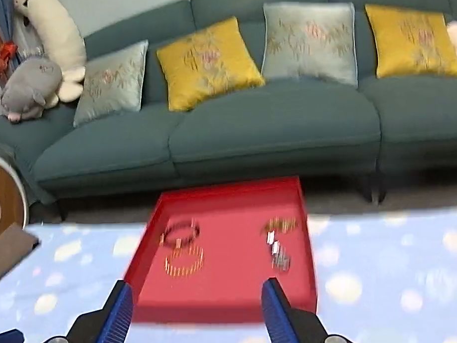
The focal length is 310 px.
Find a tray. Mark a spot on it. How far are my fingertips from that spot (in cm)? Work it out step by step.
Where the fingertips would meet: pixel (198, 288), depth: about 12.9 cm
Tray: pixel (224, 293), depth: about 38.6 cm
Forward = object depth - fingertip depth = 38.6 - 12.9 = 25.7 cm
Right of the fingertips: about 3.6 cm
Down from the fingertips: about 8.0 cm
Straight-line distance = sqrt(forward^2 + right^2 + down^2) = sqrt(25.7^2 + 3.6^2 + 8.0^2) = 27.2 cm
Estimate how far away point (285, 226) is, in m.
0.455
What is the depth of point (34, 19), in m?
1.526
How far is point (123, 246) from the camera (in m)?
0.529
